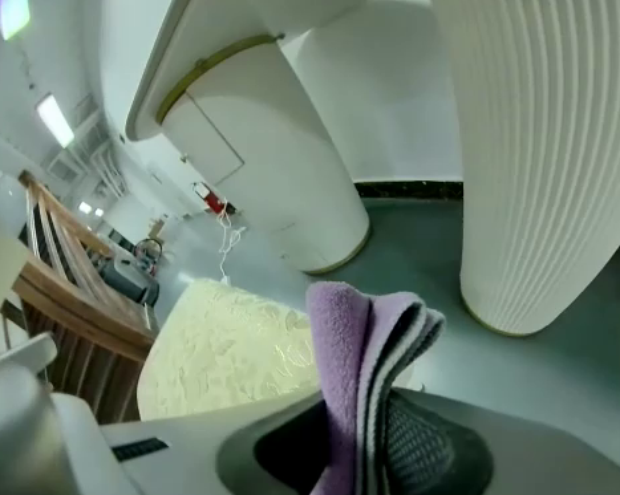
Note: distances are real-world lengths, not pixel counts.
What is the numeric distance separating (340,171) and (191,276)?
1.59m

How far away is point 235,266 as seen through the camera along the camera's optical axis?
1.27m

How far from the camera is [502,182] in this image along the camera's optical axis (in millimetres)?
166

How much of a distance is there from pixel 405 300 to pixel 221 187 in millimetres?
609

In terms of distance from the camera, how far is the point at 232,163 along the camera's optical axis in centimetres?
50.3

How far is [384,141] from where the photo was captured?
705mm

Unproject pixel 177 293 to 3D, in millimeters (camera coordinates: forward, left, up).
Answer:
(1685, 1202, -365)

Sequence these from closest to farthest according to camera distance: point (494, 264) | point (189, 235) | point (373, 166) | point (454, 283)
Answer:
1. point (494, 264)
2. point (454, 283)
3. point (373, 166)
4. point (189, 235)

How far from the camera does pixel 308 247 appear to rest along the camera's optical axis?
698mm

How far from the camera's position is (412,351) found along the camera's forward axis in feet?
0.24

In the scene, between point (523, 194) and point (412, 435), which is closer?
point (412, 435)

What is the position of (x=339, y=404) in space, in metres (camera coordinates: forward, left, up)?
(0.069, -0.010, -0.066)

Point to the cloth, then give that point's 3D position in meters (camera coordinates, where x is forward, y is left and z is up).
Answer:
[351,354], at (0.074, -0.016, -0.044)

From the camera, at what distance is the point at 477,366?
29.9 cm

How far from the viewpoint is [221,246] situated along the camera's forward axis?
5.458 feet

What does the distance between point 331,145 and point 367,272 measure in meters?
0.44

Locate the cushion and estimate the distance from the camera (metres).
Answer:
(222, 354), 0.162 metres

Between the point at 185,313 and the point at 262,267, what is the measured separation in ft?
2.71

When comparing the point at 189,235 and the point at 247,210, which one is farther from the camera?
the point at 189,235
